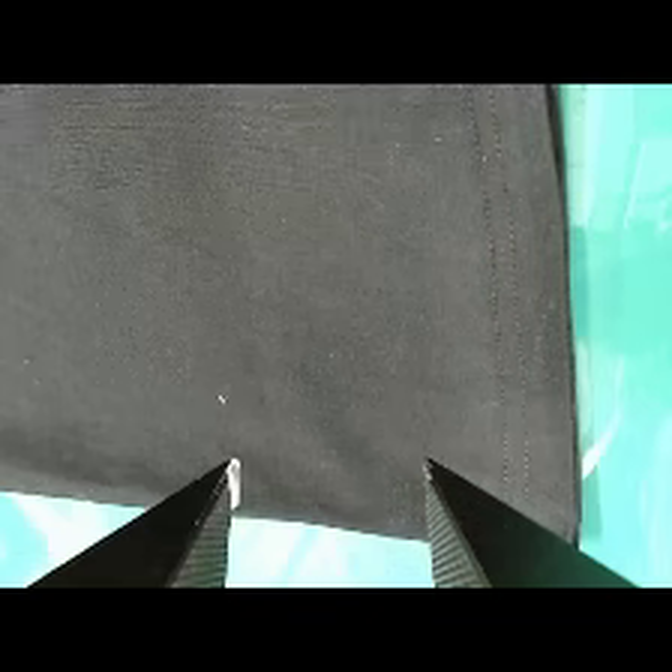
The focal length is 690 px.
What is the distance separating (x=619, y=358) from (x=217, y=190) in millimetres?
147

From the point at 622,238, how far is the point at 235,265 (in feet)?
0.427

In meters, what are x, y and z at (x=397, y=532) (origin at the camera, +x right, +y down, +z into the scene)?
(0.041, 0.062, 0.269)

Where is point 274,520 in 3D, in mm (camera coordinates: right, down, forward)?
(-7, 62, 291)

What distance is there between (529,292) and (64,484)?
0.760 ft

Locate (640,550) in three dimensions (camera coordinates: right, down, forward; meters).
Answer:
(0.118, 0.060, 0.234)

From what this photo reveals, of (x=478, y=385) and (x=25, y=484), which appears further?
(x=25, y=484)

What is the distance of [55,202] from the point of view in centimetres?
27.8

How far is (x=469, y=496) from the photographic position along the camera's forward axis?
145 mm

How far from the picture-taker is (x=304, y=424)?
10.58 inches

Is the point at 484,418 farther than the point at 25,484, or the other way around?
the point at 25,484

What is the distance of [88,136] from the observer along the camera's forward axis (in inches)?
10.31

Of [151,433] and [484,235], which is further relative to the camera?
[151,433]

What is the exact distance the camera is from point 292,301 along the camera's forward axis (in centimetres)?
25.3

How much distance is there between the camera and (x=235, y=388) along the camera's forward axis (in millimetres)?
276

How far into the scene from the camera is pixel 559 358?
222 millimetres

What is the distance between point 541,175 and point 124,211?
6.01 inches

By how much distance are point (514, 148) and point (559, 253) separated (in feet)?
0.113

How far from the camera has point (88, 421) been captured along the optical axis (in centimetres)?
31.2

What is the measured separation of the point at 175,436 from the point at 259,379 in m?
0.051

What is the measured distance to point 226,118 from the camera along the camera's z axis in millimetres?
239
